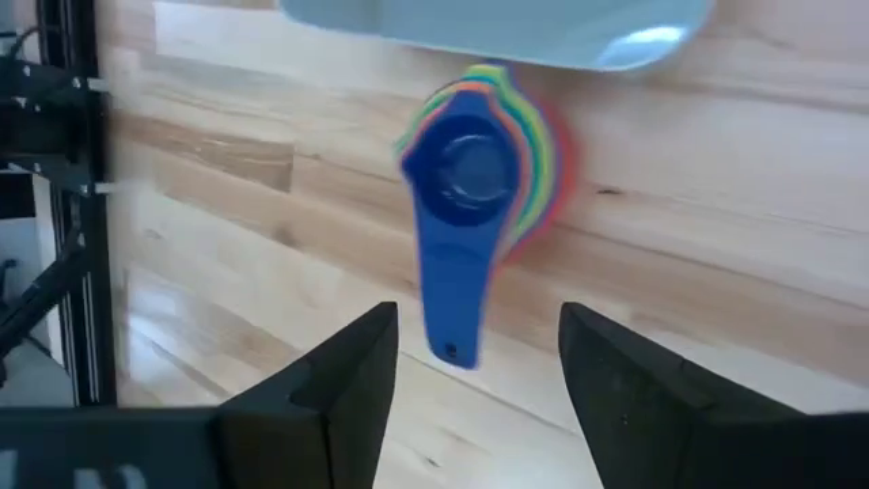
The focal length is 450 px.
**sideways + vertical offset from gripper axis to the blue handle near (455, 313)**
4 millimeters left, 48 millimeters down.

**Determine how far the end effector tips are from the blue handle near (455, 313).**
Around 105 millimeters.

